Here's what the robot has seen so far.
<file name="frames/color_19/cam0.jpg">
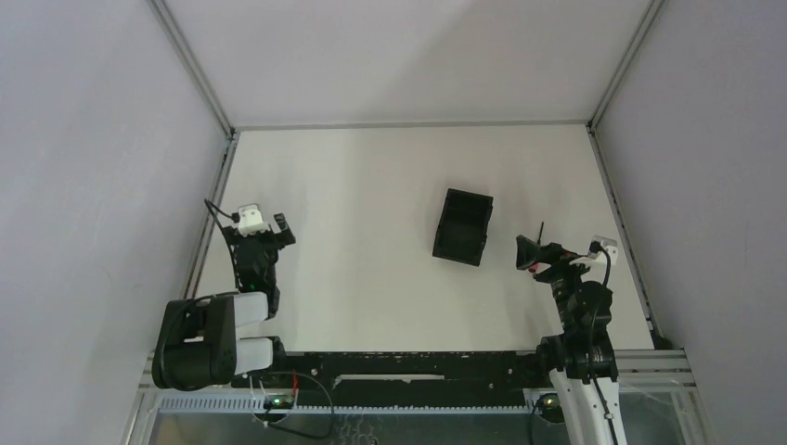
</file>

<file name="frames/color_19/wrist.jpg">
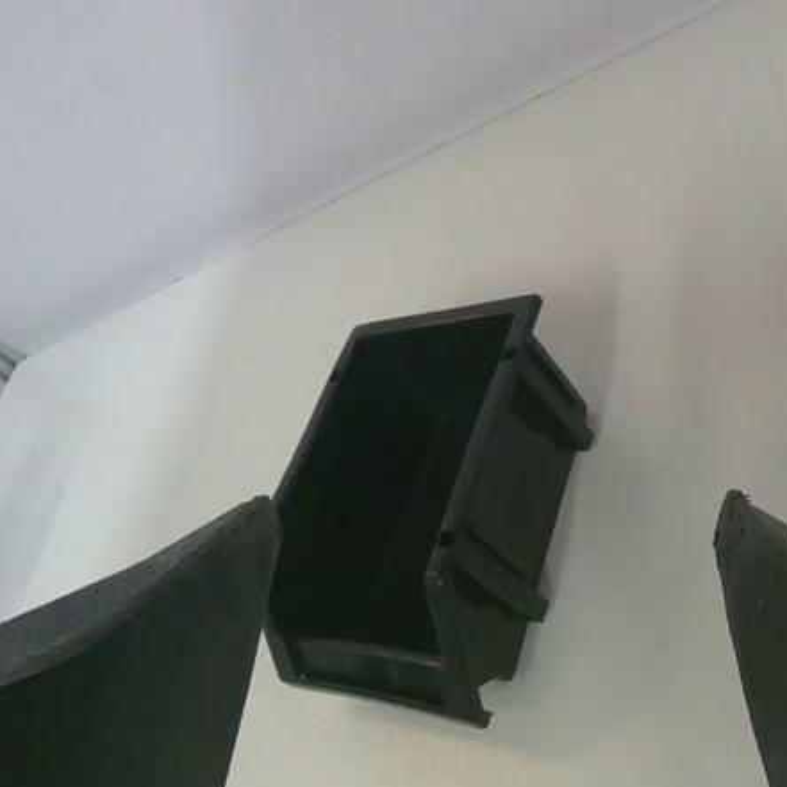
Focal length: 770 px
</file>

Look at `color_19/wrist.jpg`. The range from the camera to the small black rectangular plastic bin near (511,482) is 325 mm.
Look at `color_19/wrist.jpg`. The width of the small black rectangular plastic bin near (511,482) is 132 mm.
